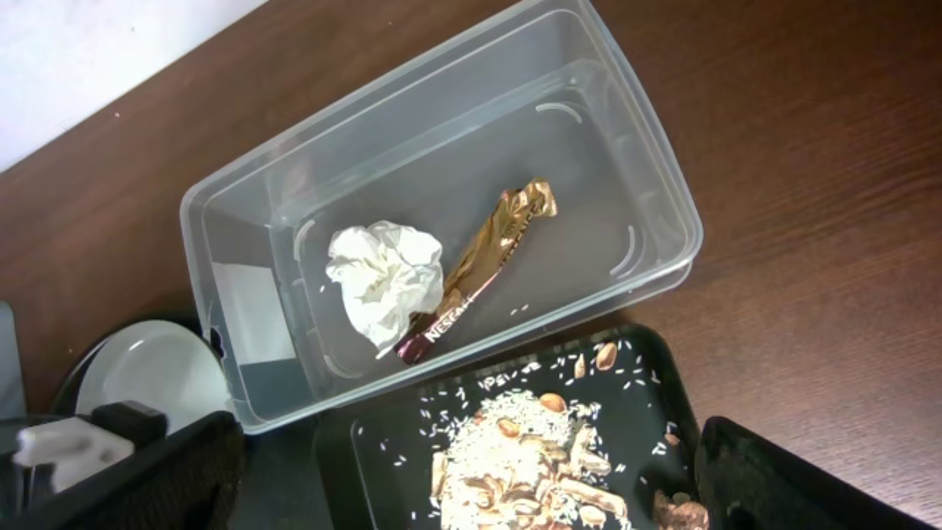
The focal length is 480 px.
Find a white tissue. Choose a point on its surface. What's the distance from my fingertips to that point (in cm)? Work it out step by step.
Where the fingertips would meet: at (465, 439), depth ≈ 9.5 cm
White tissue: at (384, 267), depth ≈ 35.4 cm
Forward = object depth - fingertip depth = 35.4 - 9.5 = 25.9 cm
Right of the fingertips ≈ -6.0 cm
Down from the fingertips ≈ -3.2 cm
Distance = √(forward² + right² + down²) = √(25.9² + (-6.0)² + (-3.2)²) = 26.8 cm
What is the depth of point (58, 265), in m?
0.530
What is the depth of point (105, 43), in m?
0.469
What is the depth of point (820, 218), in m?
0.321
